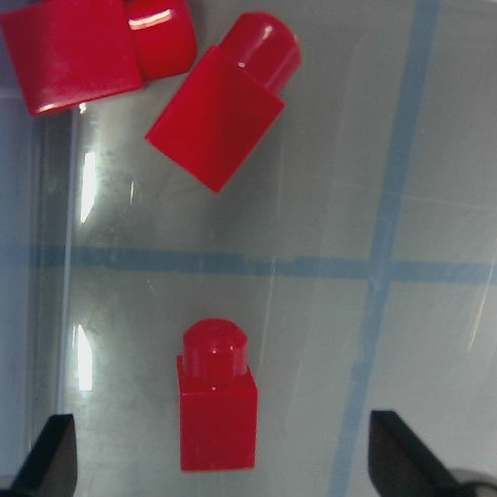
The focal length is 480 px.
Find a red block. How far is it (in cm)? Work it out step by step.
Pixel: (216, 383)
Endpoints: (215, 319), (220, 469)
Apparent size = √((220 - 215)² + (469 - 319)²) = 150 px
Real size ≈ 6.1 cm
Depth = focal length × real size / apparent size = 480 × 6.1 / 150 = 19.5 cm
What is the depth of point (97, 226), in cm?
20.1
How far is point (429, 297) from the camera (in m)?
0.22
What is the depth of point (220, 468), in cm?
19.5
